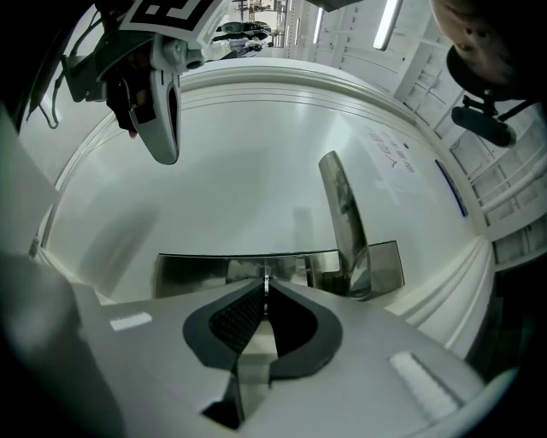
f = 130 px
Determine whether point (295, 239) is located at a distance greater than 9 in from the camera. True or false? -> False.
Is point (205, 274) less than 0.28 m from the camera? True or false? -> True.
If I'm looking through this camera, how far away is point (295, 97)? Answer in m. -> 0.354 m.
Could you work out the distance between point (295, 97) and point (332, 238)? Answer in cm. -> 48.9 cm.
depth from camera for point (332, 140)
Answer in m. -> 0.247 m.
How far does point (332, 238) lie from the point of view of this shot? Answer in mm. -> 158 mm.
